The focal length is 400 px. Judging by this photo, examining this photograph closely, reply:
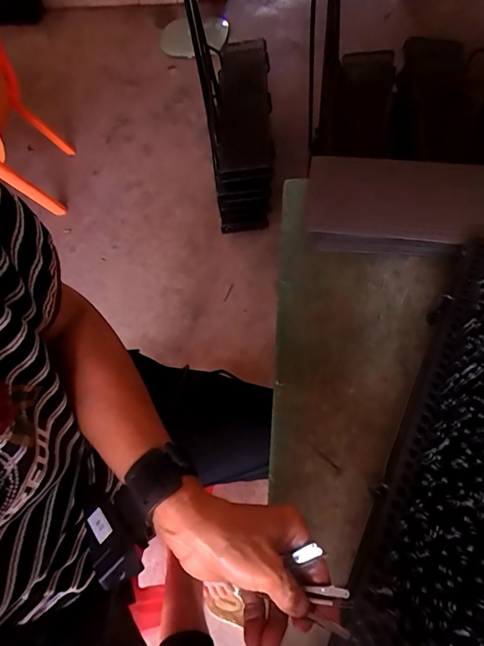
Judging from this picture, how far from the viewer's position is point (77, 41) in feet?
5.739

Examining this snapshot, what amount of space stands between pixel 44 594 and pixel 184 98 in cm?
157.3

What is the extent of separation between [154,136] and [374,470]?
5.043ft

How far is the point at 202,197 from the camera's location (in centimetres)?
138.0

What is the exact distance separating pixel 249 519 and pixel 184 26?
1.879 meters

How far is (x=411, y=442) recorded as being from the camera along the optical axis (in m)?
0.366

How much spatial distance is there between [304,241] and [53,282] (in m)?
0.354

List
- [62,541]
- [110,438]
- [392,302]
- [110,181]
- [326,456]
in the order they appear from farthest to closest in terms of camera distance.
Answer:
[110,181]
[392,302]
[326,456]
[62,541]
[110,438]

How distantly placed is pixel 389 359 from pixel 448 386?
0.093 meters

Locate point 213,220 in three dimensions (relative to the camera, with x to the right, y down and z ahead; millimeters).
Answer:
(-92, -335, 1305)

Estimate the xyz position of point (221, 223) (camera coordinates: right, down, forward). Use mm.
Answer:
(-62, -310, 1237)

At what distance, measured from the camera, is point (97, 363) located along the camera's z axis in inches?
13.03

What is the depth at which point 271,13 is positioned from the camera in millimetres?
1753

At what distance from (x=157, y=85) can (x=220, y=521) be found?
1837mm

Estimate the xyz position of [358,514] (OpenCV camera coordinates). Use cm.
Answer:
(11.5, 18.9, 39.3)

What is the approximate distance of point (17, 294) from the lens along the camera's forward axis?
9.99 inches

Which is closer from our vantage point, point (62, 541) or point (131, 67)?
point (62, 541)

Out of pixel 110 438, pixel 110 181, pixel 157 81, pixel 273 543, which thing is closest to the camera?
pixel 273 543

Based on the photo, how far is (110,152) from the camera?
1453 mm

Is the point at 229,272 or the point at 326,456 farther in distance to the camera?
the point at 229,272

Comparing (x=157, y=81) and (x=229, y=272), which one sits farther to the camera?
(x=157, y=81)

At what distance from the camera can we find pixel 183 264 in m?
1.259

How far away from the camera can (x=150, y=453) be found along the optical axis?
0.302 m
